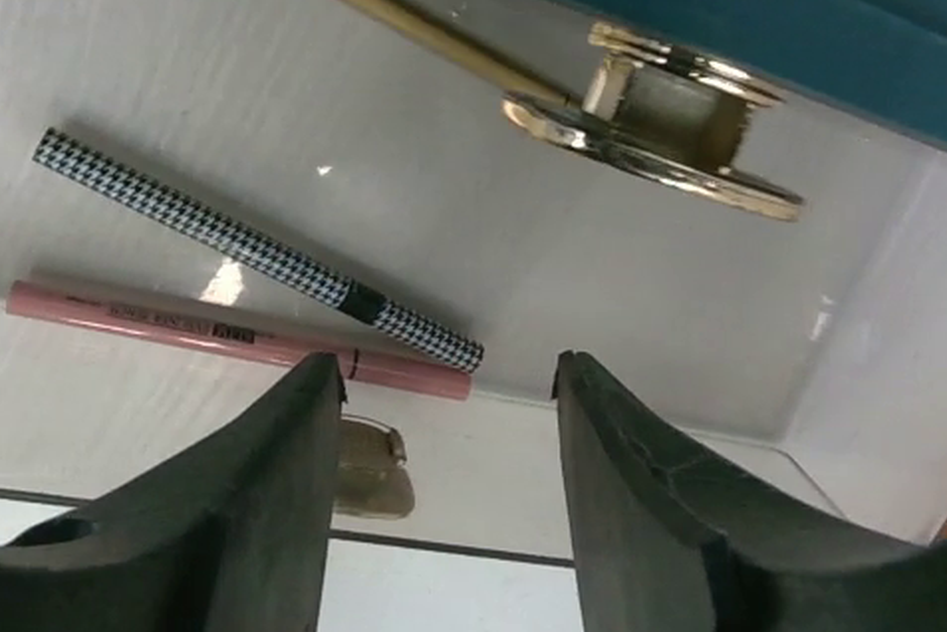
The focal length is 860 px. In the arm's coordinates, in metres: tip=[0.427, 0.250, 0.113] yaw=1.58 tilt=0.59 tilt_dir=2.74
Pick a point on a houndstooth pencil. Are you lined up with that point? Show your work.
Houndstooth pencil: pixel (66, 158)
Going straight down, the gripper lands at: (360, 212)
Error right in the image ≈ -0.073 m
Error up in the image ≈ 0.022 m
Image right, in the arm's axes = (cos(yaw), sin(yaw)) = (cos(1.58), sin(1.58)) = (-0.009, 1.000)
Image up, in the arm's axes = (-sin(yaw), cos(yaw)) = (-1.000, -0.009)
Move = error right * image right + error up * image up = -0.073 * (-0.009, 1.000) + 0.022 * (-1.000, -0.009) = (-0.021, -0.073) m
Goal = tip + move = (0.427, 0.250) + (-0.021, -0.073) = (0.406, 0.177) m
Distance to move = sqrt((-0.021)^2 + (-0.073)^2) = 0.076 m
Lined up (within 0.02 m)? 0.076 >= 0.02, so no
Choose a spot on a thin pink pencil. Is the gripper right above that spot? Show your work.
Thin pink pencil: pixel (141, 322)
Going straight down, the gripper lands at: (360, 212)
Error right in the image ≈ -0.060 m
Error up in the image ≈ -0.025 m
Image right, in the arm's axes = (cos(yaw), sin(yaw)) = (cos(1.58), sin(1.58)) = (-0.009, 1.000)
Image up, in the arm's axes = (-sin(yaw), cos(yaw)) = (-1.000, -0.009)
Move = error right * image right + error up * image up = -0.060 * (-0.009, 1.000) + (-0.025) * (-1.000, -0.009) = (0.026, -0.060) m
Goal = tip + move = (0.427, 0.250) + (0.026, -0.060) = (0.453, 0.190) m
Distance to move = sqrt(0.026^2 + (-0.060)^2) = 0.065 m
Lined up (within 0.02 m)? 0.065 >= 0.02, so no
